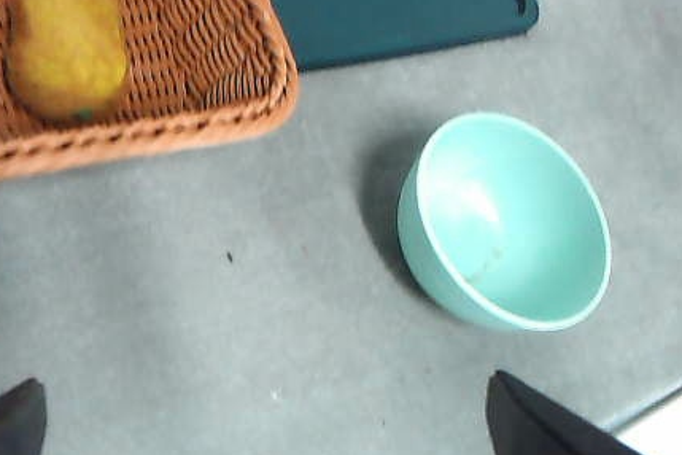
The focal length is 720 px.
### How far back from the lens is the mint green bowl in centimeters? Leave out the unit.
44.7

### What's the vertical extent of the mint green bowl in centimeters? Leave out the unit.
5.5

